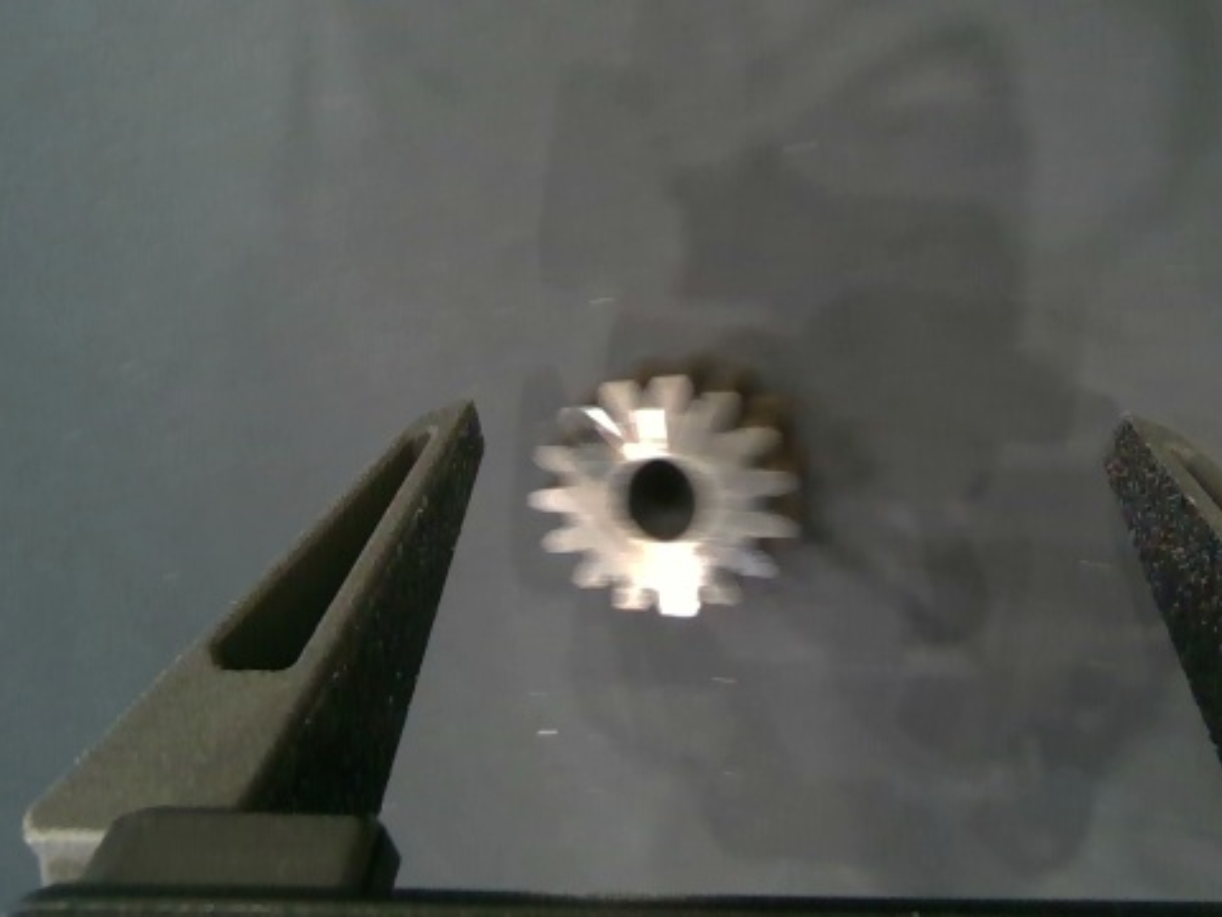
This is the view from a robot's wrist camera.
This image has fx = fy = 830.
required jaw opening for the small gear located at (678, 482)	4.7 cm.
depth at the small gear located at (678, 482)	14.5 cm.
